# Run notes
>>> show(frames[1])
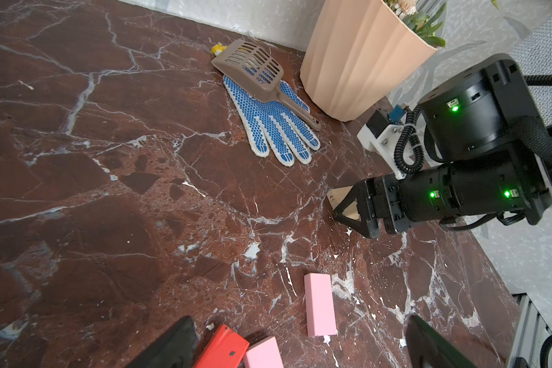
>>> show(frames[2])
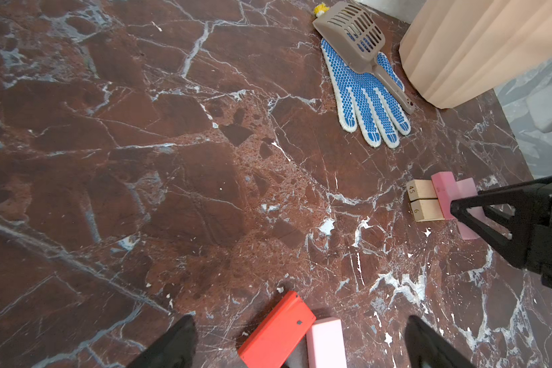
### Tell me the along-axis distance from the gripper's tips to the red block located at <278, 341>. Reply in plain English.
About 49 mm.

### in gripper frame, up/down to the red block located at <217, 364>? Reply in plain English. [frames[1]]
A correction of 104 mm down.

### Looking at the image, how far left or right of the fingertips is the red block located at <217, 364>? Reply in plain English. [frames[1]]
It comes to 66 mm to the left.

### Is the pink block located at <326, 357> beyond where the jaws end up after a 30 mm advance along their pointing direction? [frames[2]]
Yep

